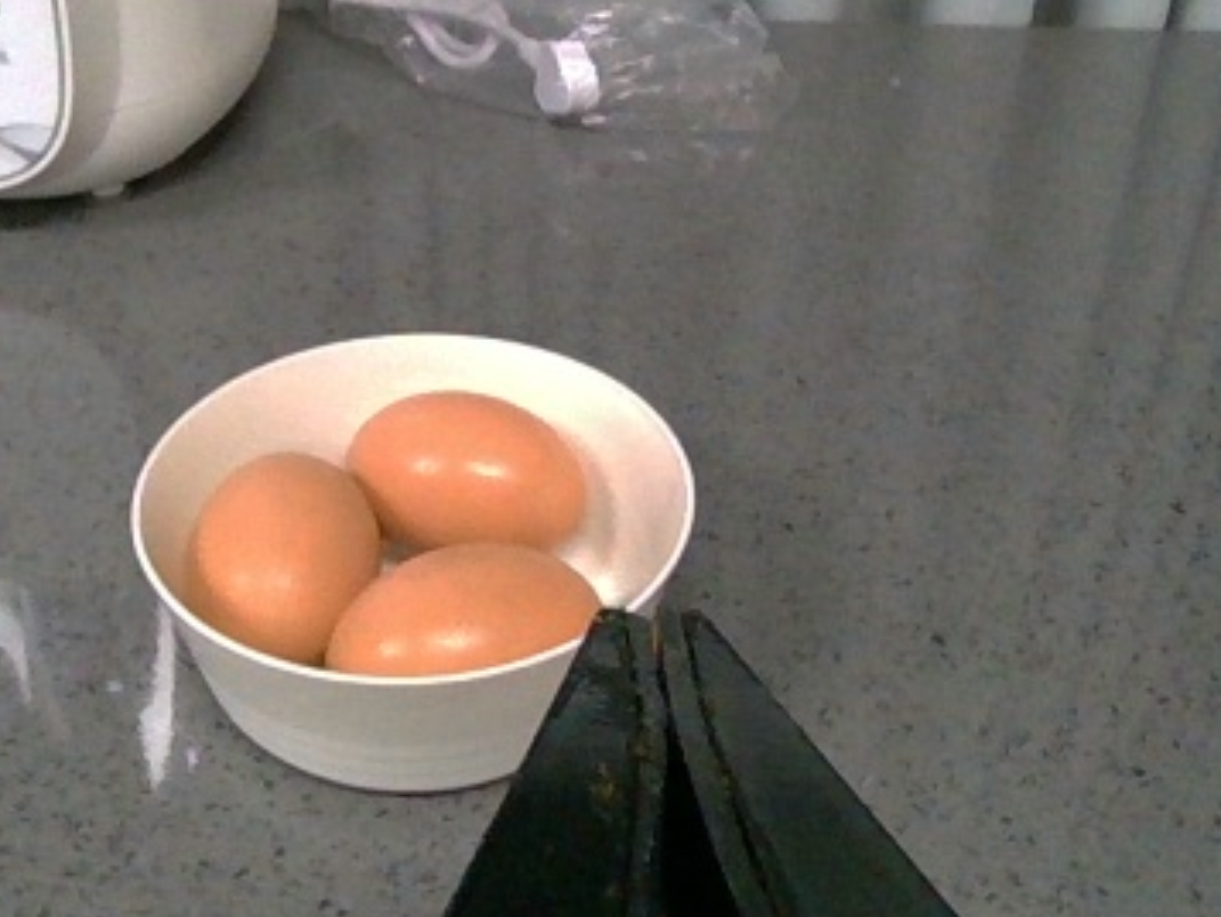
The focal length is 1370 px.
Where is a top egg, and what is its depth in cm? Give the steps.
Pixel: (453, 463)
Edge pixels: (350, 468), (583, 468)
Size in the image = 583 − 350 = 233 px
Real size ≈ 5.4 cm
Depth = focal length × real size / size in the image = 1370 × 5.4 / 233 = 31.8 cm
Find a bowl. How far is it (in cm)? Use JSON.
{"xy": [446, 733], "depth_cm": 25.8}
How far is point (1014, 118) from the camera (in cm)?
60.7
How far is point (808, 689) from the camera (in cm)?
30.6
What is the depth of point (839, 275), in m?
0.477
